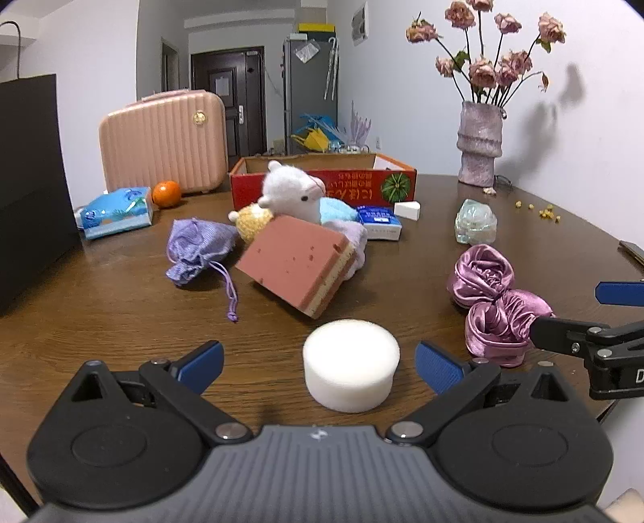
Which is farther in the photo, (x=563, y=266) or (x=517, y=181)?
(x=517, y=181)

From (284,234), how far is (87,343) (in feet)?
0.72

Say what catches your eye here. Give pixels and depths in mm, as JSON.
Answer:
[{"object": "pink sponge block", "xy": [296, 268], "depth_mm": 246}, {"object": "pink suitcase", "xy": [161, 141], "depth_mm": 549}, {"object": "purple drawstring pouch", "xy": [197, 250], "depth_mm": 302}, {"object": "tissue pack", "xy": [117, 211], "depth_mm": 426}, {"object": "white alpaca plush", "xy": [292, 191], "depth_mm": 280}, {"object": "white round sponge", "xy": [351, 364], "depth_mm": 166}]

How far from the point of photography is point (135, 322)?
9.60 inches

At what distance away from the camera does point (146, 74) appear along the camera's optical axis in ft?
7.10

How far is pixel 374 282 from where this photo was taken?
306mm

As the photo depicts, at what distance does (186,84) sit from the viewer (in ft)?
11.74

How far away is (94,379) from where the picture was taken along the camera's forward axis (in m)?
0.07

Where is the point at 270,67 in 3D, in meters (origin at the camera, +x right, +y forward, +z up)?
(-0.782, 3.908, 3.153)

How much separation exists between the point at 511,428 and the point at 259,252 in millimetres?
257

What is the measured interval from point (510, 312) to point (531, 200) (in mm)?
668

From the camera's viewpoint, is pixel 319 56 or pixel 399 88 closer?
pixel 399 88

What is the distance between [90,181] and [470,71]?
3164 mm

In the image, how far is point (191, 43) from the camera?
337.9cm

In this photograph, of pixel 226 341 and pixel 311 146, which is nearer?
pixel 226 341

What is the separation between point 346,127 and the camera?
2632mm

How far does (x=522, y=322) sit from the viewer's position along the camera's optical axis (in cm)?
18.8

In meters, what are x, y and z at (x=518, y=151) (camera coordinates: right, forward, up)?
(0.641, 0.769, 0.381)
